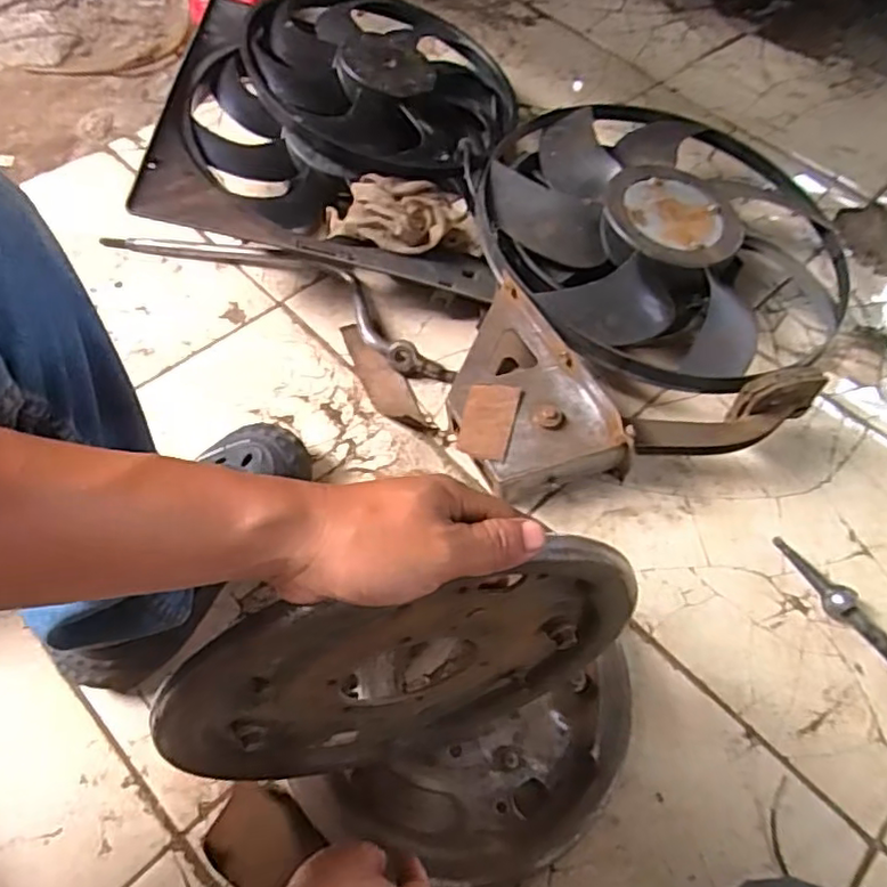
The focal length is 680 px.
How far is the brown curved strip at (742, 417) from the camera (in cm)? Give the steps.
Edges: (634, 449), (827, 382)
Real size ≈ 20.8 cm
Size in pixels = √((827 - 634)² + (449 - 382)²) = 204 px
Distance = focal length × real size / size in pixels = 680 × 20.8 / 204 = 69.3 cm
